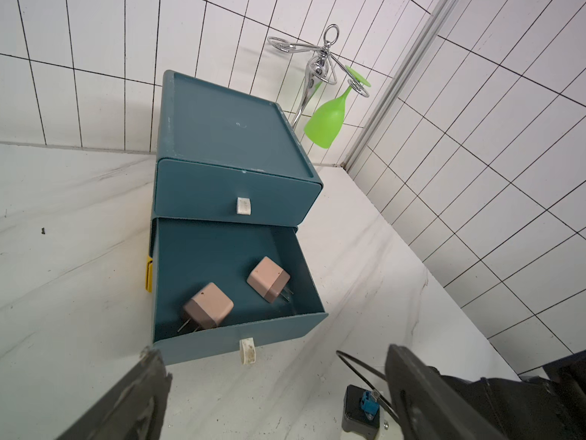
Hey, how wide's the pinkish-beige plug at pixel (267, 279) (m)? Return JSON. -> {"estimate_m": 0.053}
